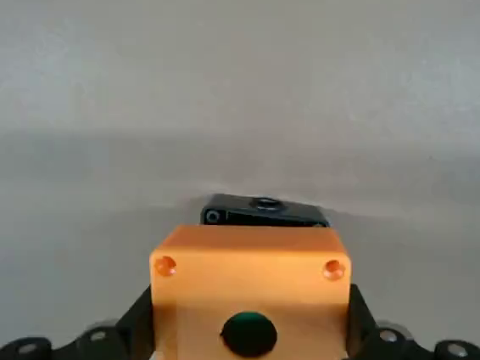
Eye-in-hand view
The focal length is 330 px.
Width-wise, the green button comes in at 0.8 inches.
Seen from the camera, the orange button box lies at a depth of 4.9 inches.
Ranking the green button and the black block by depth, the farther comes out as the black block.
